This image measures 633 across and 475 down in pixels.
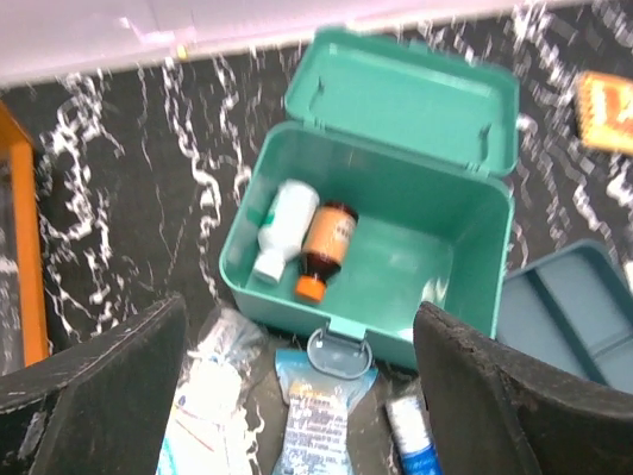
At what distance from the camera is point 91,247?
47.8cm

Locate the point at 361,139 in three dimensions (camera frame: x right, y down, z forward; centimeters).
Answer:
(4.0, -8.9, 43.0)

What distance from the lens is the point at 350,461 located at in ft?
1.330

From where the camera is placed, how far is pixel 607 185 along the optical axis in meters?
0.556

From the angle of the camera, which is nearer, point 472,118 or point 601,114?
point 472,118

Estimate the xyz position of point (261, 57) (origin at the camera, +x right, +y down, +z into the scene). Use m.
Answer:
(-0.070, -0.225, 0.589)

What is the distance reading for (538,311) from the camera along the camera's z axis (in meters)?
0.488

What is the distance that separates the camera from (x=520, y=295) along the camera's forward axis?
493mm

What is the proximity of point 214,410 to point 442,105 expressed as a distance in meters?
0.367

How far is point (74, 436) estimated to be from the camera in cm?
7.6

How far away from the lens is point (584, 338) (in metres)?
0.481

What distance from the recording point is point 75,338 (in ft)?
1.450

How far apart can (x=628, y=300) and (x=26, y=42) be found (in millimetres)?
726

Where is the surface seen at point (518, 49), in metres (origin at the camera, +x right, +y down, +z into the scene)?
(0.266, -0.248, 0.625)

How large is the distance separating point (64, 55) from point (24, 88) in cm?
6.2

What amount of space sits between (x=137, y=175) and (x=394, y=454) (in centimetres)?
39.1

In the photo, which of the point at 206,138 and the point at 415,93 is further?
the point at 206,138

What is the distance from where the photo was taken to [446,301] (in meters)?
0.475

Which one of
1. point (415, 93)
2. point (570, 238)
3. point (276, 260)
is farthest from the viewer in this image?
point (570, 238)

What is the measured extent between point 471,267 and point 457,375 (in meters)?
0.350

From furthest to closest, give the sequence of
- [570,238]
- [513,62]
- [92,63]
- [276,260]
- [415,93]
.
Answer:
[513,62]
[92,63]
[570,238]
[415,93]
[276,260]

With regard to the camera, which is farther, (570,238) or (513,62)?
(513,62)

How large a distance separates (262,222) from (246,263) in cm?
4.6
